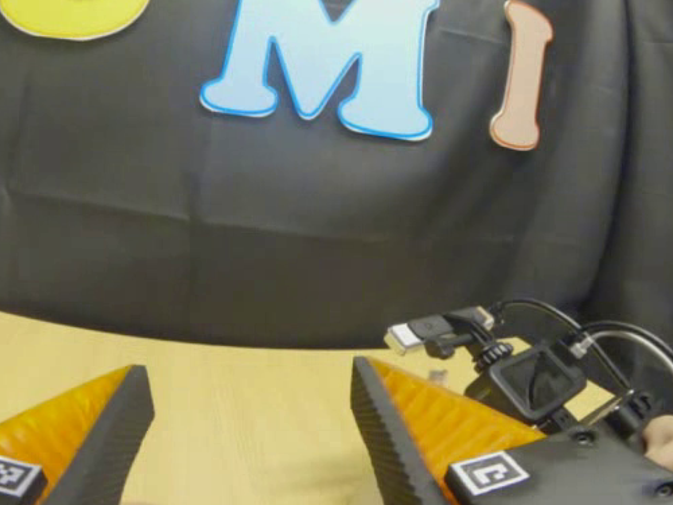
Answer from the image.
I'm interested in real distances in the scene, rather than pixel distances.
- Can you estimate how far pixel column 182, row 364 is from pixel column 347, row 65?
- About 62.6 centimetres.
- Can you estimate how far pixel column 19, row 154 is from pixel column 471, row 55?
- About 88.3 centimetres.
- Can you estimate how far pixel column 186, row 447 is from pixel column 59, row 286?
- About 44.1 centimetres.
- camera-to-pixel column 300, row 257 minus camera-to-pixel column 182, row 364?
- About 19.6 centimetres.
